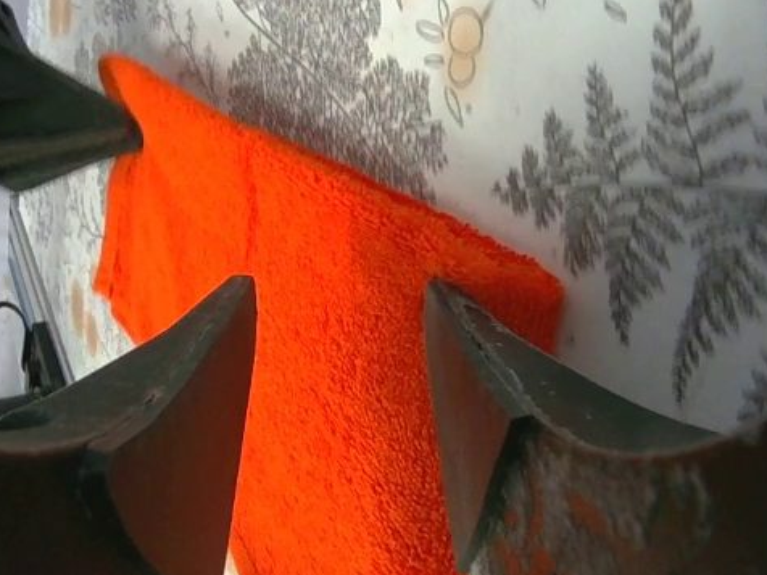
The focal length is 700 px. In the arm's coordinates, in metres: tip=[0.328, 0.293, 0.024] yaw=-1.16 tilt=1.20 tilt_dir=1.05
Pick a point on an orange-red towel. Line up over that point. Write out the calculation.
Orange-red towel: at (229, 206)
Where the gripper would land: (397, 283)
Offset right in the image: about -0.084 m
Offset up in the image: about 0.015 m
Image right, in the arm's axes = (cos(yaw), sin(yaw)) = (cos(-1.16), sin(-1.16)) = (0.399, -0.917)
Image up, in the arm's axes = (-sin(yaw), cos(yaw)) = (0.917, 0.399)
Move = offset right * image right + offset up * image up = -0.084 * (0.399, -0.917) + 0.015 * (0.917, 0.399) = (-0.020, 0.083) m
Goal = tip + move = (0.328, 0.293) + (-0.020, 0.083) = (0.308, 0.376) m
Distance to move = sqrt((-0.020)^2 + 0.083^2) = 0.085 m
Lined up already (within 0.02 m)? 0.085 >= 0.02, so no
